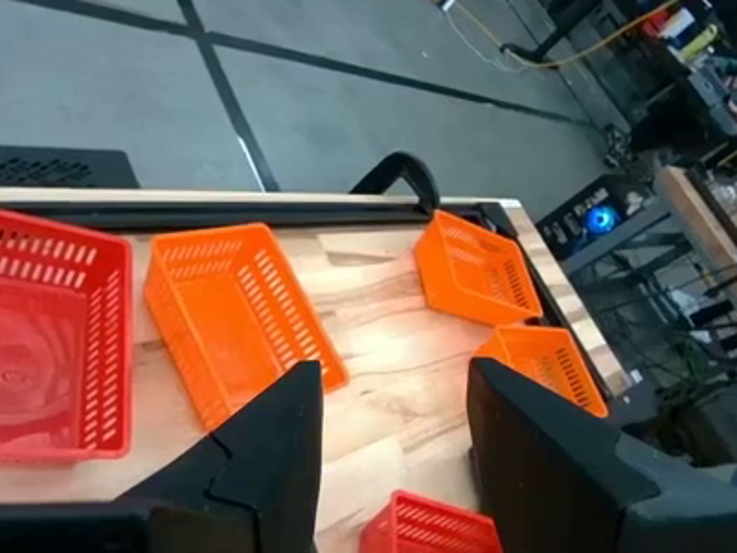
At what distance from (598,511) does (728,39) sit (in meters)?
5.07

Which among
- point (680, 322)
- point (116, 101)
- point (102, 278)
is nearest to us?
point (102, 278)

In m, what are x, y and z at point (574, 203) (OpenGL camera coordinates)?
(0.965, 0.346, -2.853)

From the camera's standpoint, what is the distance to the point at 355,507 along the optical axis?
1.576ft

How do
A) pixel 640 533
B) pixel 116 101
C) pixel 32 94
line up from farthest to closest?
1. pixel 116 101
2. pixel 32 94
3. pixel 640 533

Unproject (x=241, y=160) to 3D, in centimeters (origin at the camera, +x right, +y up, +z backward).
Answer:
(-44.1, 40.0, -204.6)

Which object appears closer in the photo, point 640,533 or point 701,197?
point 640,533

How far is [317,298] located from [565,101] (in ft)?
16.19

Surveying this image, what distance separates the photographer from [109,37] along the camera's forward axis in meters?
1.95

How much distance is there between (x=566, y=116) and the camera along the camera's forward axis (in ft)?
15.85

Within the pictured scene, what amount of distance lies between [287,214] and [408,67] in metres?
3.00

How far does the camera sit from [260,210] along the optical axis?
58.7cm

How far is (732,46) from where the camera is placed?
4.19 meters

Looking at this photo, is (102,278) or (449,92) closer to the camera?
(102,278)

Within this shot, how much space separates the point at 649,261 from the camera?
314.3cm

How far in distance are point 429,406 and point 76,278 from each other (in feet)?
1.16

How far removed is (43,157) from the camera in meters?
0.79

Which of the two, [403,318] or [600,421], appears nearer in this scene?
[600,421]

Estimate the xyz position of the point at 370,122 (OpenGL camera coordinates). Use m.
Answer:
(0.004, 0.712, -2.760)

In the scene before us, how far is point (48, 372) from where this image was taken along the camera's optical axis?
0.38 meters

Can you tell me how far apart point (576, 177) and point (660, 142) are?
0.86 m

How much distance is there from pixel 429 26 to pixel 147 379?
3.92 m

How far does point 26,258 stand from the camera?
1.278 feet
